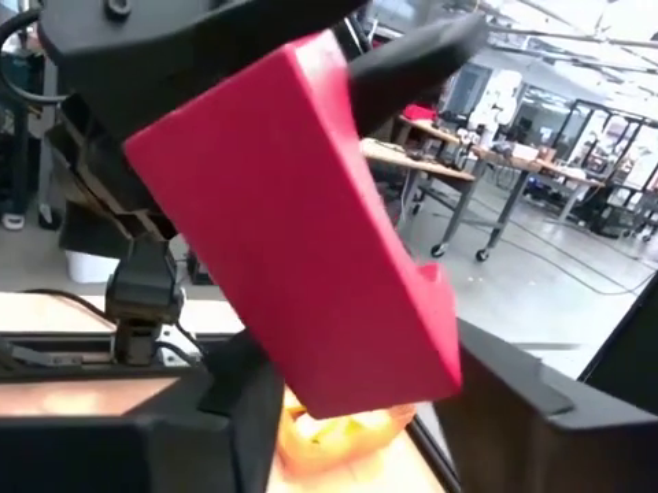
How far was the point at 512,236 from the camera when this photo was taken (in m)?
4.888

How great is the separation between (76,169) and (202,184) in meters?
0.124

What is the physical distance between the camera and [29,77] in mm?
1964

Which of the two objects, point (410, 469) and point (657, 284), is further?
point (657, 284)

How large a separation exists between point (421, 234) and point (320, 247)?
4.031 meters

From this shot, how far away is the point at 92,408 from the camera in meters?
0.500

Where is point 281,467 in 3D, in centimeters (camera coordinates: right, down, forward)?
(-5.6, 26.1, 51.5)

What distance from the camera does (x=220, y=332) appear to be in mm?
686

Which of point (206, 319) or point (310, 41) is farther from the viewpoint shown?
point (206, 319)

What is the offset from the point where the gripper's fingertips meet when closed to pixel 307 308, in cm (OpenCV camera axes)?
(-0.9, -1.0, -4.1)

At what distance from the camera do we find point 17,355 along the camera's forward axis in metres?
0.482

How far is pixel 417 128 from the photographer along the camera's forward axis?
4.253 metres

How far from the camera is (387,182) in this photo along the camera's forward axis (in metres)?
4.182

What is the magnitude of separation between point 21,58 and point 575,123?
5272mm

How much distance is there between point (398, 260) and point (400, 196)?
403.0cm

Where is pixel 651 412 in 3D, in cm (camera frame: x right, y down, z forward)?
(90.2, 46.7, 126.7)

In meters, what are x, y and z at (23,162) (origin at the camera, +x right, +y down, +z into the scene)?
(-1.581, -0.437, 2.204)

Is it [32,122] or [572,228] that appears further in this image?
[572,228]

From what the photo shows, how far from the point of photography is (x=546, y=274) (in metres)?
4.147

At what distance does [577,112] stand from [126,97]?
232.93 inches

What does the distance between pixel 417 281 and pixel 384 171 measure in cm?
416.5

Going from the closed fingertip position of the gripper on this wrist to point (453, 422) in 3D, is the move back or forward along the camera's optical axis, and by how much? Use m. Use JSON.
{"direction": "back", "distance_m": 0.022}

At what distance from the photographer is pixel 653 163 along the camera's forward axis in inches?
196.04

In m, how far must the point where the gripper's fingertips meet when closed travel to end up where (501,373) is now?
0.043

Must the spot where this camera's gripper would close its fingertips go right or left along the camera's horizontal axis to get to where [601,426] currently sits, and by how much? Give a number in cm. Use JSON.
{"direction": "right", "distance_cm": 2.7}

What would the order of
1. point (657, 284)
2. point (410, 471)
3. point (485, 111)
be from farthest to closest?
point (485, 111) → point (657, 284) → point (410, 471)

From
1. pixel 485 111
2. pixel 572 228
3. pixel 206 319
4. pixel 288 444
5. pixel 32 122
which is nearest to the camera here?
pixel 288 444
